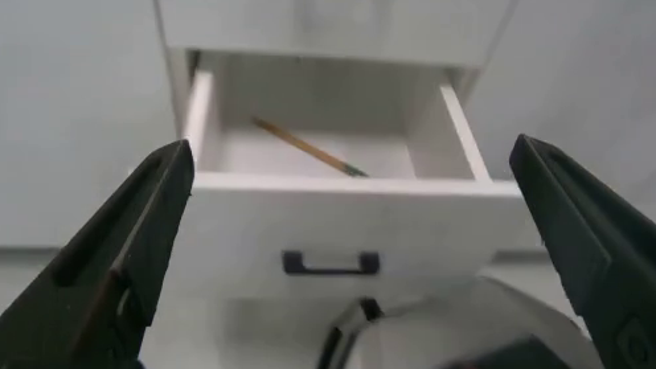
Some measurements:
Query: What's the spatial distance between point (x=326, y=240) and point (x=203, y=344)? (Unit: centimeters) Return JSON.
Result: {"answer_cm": 44.1}
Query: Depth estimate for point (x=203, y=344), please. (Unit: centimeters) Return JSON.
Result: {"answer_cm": 73.6}
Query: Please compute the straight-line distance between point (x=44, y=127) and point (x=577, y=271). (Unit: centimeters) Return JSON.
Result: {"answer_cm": 59.7}
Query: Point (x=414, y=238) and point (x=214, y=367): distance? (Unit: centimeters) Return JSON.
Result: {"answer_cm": 46.4}
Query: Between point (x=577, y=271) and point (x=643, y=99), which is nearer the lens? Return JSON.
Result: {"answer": "point (x=577, y=271)"}
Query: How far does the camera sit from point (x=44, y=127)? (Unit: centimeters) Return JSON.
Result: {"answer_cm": 52.1}
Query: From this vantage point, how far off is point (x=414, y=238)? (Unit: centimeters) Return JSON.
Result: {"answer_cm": 44.0}
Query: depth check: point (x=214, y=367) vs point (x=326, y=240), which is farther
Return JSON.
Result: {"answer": "point (x=214, y=367)"}
